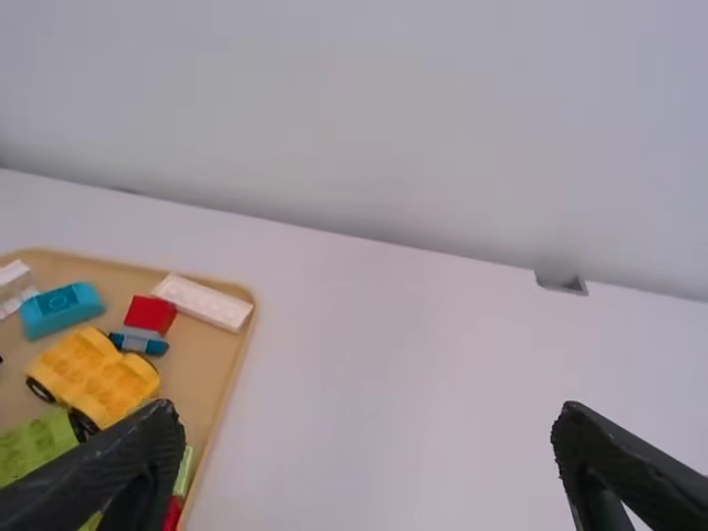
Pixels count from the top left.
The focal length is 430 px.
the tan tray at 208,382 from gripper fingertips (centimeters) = 32.1
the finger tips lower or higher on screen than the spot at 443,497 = higher
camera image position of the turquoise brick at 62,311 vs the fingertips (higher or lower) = higher
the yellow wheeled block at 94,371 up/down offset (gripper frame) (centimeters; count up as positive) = -15.3
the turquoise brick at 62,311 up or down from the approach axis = down
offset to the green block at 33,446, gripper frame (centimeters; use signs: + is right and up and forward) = (-23.1, -17.0, 14.4)
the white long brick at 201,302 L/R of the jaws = left
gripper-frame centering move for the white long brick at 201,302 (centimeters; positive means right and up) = (-15.9, -14.2)
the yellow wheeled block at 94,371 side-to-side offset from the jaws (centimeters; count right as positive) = -21.7
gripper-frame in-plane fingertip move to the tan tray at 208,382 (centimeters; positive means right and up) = (-13.7, -18.2)
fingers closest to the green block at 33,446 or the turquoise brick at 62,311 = green block
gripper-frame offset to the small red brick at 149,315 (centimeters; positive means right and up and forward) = (-19.4, -13.6, 26.0)
